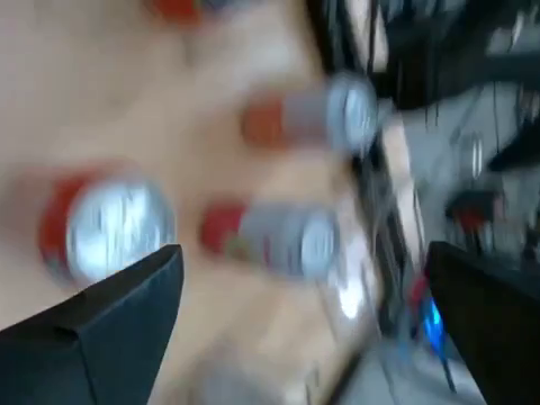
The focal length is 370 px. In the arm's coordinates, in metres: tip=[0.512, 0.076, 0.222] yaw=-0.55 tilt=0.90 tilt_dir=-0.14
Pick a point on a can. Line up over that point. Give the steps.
Can: at (281, 235)
Spot straight below the gripper: (135, 233)
Offset right in the image: about 0.129 m
Offset up in the image: about -0.015 m
Image right, in the arm's axes = (cos(yaw), sin(yaw)) = (cos(-0.55), sin(-0.55)) = (0.853, -0.523)
Image up, in the arm's axes = (-sin(yaw), cos(yaw)) = (0.523, 0.853)
Move = offset right * image right + offset up * image up = 0.129 * (0.853, -0.523) + (-0.015) * (0.523, 0.853) = (0.102, -0.080) m
Target = tip + move = (0.512, 0.076) + (0.102, -0.080) = (0.614, -0.004) m
Length of the move = sqrt(0.102^2 + (-0.080)^2) = 0.130 m
Lined up already (within 0.02 m)? 0.130 >= 0.02, so no
